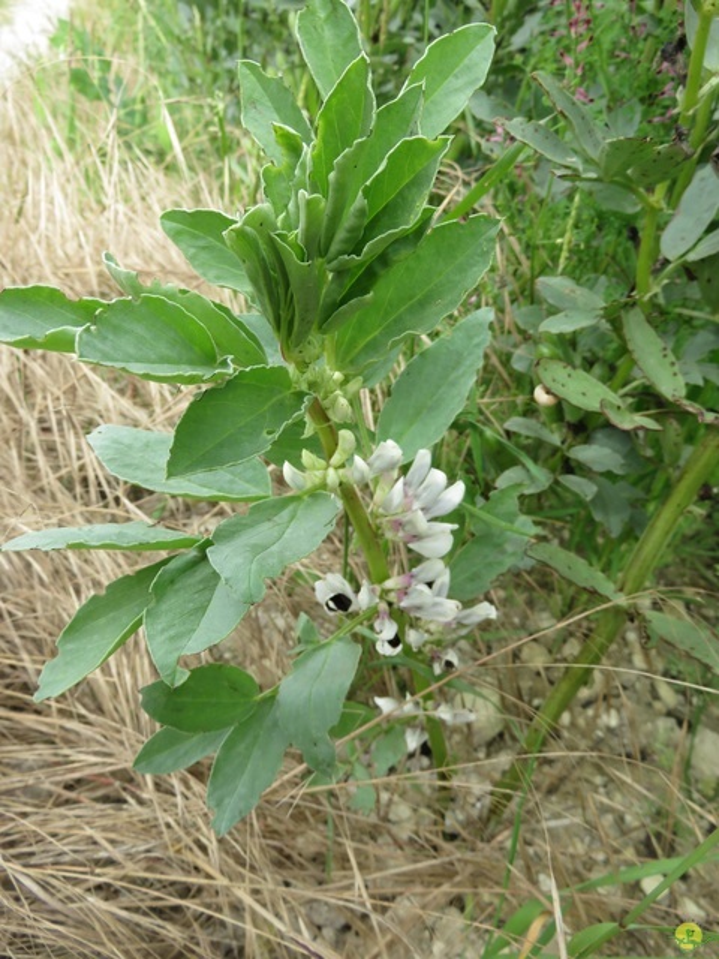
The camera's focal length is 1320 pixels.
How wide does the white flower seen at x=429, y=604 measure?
approximately 1.2 cm
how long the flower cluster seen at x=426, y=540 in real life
approximately 9.9 cm
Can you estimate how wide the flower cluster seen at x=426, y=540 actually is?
approximately 5.9 cm
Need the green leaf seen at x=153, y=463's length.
approximately 7.7 cm
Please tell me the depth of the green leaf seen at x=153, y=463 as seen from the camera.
approximately 54.5 cm
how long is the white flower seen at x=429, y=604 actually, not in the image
approximately 2.5 cm
